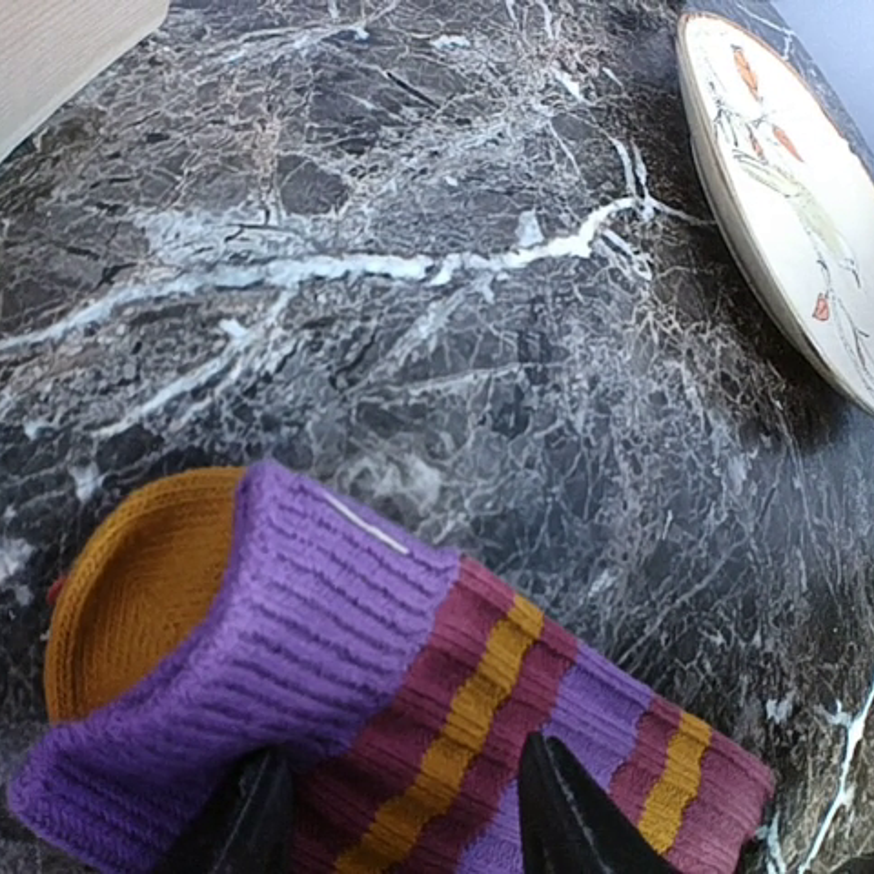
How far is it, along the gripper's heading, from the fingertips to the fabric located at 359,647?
0.9 cm
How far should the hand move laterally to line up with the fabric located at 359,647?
Left by 0.7 cm
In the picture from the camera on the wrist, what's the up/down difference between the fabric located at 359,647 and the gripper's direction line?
Up by 1.8 cm
